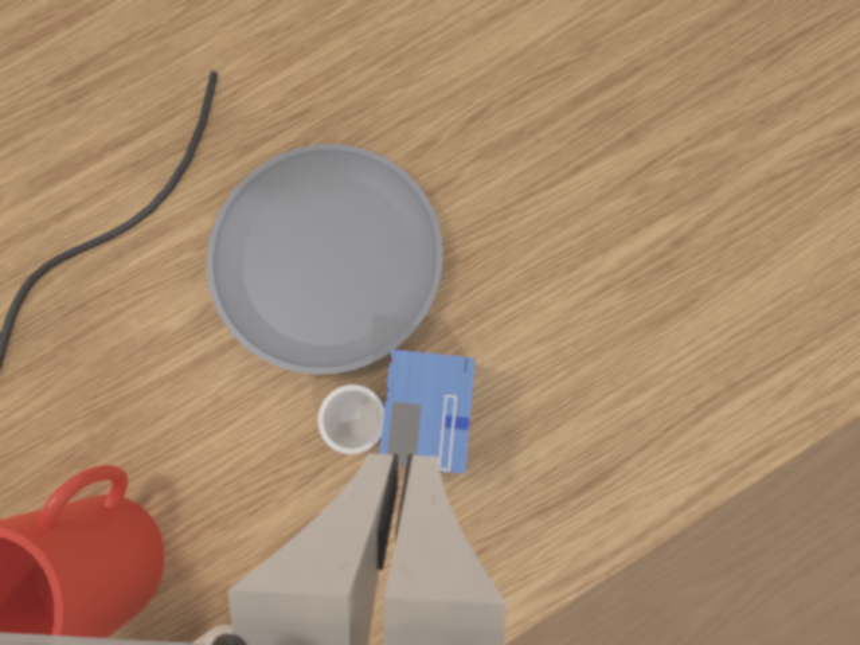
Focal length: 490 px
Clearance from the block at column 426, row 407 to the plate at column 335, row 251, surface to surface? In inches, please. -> 0.2
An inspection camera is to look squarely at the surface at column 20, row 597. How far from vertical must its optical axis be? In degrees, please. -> 89
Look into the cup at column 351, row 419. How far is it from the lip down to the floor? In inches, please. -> 1.2
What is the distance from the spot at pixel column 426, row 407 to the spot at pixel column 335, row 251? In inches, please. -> 6.0
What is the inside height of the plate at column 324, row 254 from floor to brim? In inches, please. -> 0.5
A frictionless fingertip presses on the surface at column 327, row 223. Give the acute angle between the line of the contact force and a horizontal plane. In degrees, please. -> 90
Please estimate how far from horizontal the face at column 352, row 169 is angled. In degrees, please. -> 28
